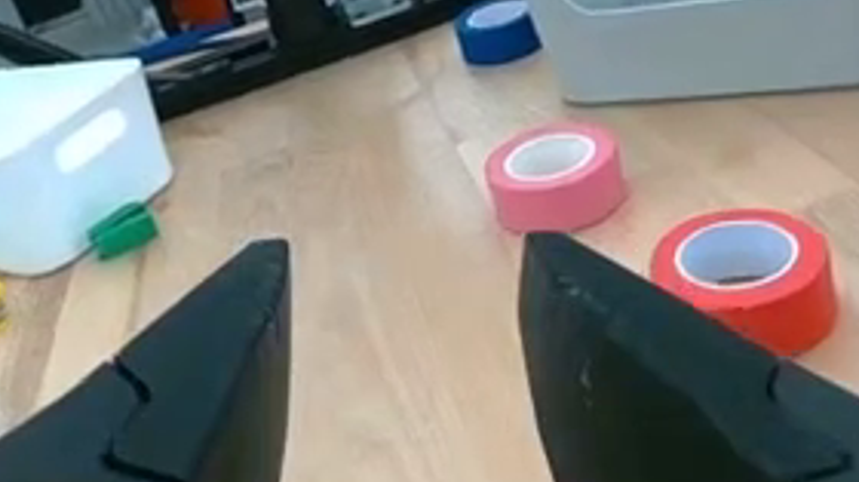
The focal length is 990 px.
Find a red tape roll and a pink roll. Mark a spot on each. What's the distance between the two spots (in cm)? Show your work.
Red tape roll: pixel (740, 262), depth ~ 35.4 cm
Pink roll: pixel (556, 179), depth ~ 44.4 cm
Offset across the image ~ 5.0 cm
Depth offset = 44.4 - 35.4 = 9.0 cm
Straight-line distance = sqrt(offset across the image**2 + depth offset**2) = sqrt(5.0**2 + 9.0**2) = 10.3 cm
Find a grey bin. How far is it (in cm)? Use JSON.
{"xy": [796, 1], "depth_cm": 46.2}
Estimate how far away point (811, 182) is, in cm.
41.9
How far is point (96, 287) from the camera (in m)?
0.558
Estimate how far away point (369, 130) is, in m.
0.627
